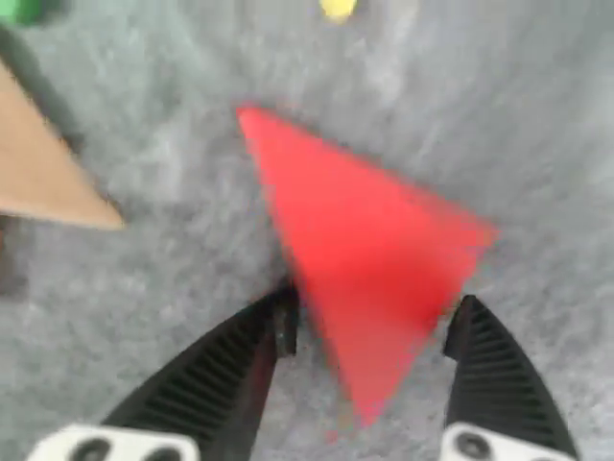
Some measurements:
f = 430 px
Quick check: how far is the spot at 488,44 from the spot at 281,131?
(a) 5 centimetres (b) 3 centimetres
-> (a)
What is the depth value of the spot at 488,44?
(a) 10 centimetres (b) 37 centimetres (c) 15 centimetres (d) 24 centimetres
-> (a)
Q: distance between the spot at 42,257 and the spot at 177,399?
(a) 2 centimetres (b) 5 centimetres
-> (b)
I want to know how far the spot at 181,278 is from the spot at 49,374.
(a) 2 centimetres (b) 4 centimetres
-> (b)
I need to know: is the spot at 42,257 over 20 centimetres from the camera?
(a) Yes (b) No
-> (b)
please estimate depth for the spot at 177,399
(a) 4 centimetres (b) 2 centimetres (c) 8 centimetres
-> (c)
